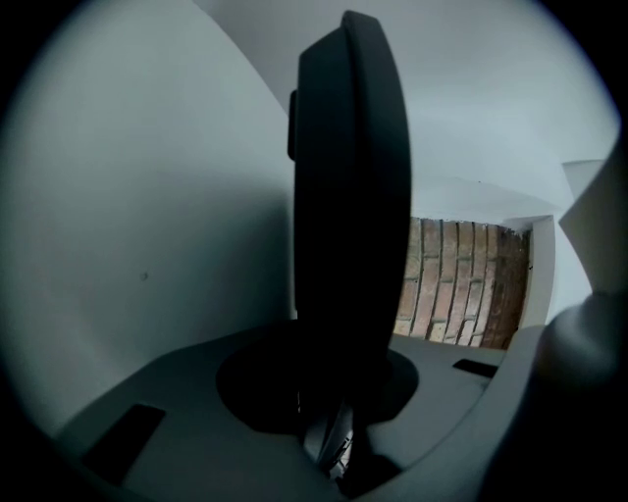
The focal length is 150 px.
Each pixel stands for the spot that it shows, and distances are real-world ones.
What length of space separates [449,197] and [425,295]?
28.2 centimetres

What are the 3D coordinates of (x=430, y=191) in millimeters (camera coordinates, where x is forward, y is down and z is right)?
(254, -125, 242)

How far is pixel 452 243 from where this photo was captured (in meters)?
0.35

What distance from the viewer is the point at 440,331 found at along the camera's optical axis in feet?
1.16

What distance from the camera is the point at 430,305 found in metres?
0.37

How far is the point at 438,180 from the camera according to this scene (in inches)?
8.48

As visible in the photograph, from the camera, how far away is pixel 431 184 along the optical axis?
9.12 inches

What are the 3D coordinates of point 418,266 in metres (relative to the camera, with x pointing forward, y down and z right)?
(0.383, 0.045, 0.303)

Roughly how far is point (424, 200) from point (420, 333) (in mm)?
394

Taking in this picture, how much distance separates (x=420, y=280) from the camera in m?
0.38

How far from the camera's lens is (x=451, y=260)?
0.35 metres

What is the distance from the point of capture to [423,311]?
37.3 centimetres

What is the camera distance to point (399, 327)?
39.2 cm

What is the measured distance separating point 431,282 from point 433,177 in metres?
0.31

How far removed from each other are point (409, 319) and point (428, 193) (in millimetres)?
357

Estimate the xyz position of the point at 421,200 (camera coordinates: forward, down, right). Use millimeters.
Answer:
(294, -119, 248)
